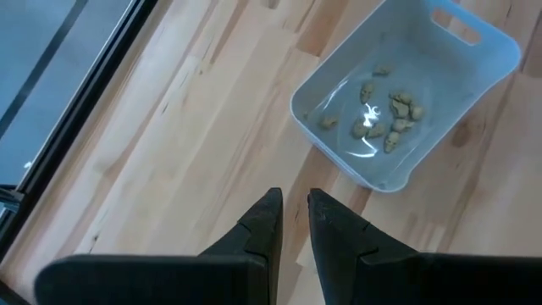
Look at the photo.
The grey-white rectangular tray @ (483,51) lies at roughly 28.0 cm from the camera.
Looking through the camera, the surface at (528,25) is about 33.5 cm away.
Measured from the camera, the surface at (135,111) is 39.6 cm away.
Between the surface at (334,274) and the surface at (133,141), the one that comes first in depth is the surface at (334,274).
